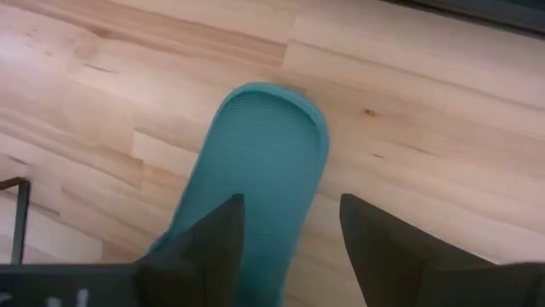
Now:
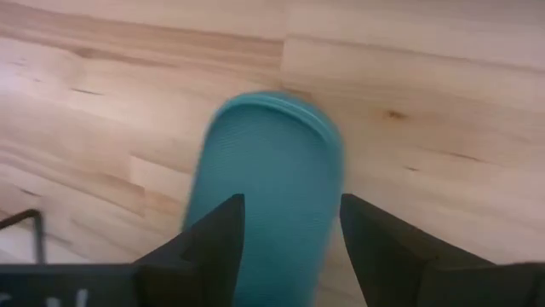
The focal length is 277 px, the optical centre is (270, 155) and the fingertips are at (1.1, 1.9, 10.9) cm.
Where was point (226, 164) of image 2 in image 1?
[227, 143]
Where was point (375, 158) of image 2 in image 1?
[352, 146]
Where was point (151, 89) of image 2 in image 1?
[162, 73]
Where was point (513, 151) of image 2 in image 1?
[453, 148]
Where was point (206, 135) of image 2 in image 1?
[214, 117]
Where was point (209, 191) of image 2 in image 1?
[210, 169]
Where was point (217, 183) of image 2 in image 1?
[218, 163]
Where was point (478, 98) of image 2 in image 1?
[432, 106]
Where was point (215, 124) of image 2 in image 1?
[224, 108]
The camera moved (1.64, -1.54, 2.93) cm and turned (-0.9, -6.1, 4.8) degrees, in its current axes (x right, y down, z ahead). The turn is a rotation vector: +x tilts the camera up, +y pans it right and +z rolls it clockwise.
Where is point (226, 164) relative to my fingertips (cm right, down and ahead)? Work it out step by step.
Same point in image 1: (227, 143)
Lens distortion: small
With the camera's turn undone = (227, 143) rotated by (0.9, 6.1, -4.8) degrees = (256, 141)
Disparity in x = 256 − 226 = 30 px
Pixels from centre = 256 − 270 = -14 px
Depth = (focal length × move right − pixels from centre × move ahead) / disparity = (277 × 1.64 − (-14) × 2.93) / 30 = (454.28 − (-41.02)) / 30 = 495.3 / 30 = 16.5 cm
Right of the camera = (x − centre x) × depth / focal length = (226 − 270) × 16.5 / 277 = -2.6 cm
Down from the camera = (y − centre y) × depth / focal length = (164 − 155) × 16.5 / 277 = 0.5 cm
From the fingertips = (right, down, depth) − fingertips = (-2.6, 0.5, 16.5) − (1.1, 1.9, 10.9) = (-3.7, -1.4, 5.6) cm
Would the fingertips close on that exact spot? no
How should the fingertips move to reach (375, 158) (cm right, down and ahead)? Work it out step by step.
Same point in image 1: (352, 146)
Lens distortion: small
With the camera's turn undone = (352, 146) rotated by (0.9, 6.1, -4.8) degrees = (384, 133)
Disparity in y = 133 − 158 = -25 px
Pixels from centre = 133 − 155 = -22 px
Depth = (focal length × move down − pixels from centre × move ahead) / disparity = (277 × (-1.54) − (-22) × 2.93) / (-25) = (-426.58 − (-64.46)) / (-25) = -362.12 / (-25) = 14.5 cm
Right of the camera = (x − centre x) × depth / focal length = (375 − 270) × 14.5 / 277 = 5.5 cm
Down from the camera = (y − centre y) × depth / focal length = (158 − 155) × 14.5 / 277 = 0.2 cm
From the fingertips = (right, down, depth) − fingertips = (5.5, 0.2, 14.5) − (1.1, 1.9, 10.9) = (4.4, -1.7, 3.6) cm
Would the fingertips close on that exact spot? no
